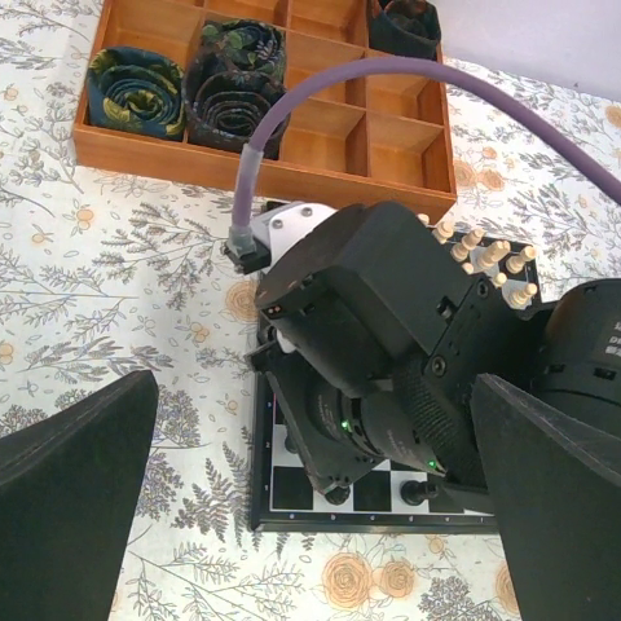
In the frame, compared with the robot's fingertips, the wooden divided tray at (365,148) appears higher.
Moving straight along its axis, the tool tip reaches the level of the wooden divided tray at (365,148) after 15.1 in.
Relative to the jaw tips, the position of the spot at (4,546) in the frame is lower.
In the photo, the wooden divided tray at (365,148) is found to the right of the gripper.
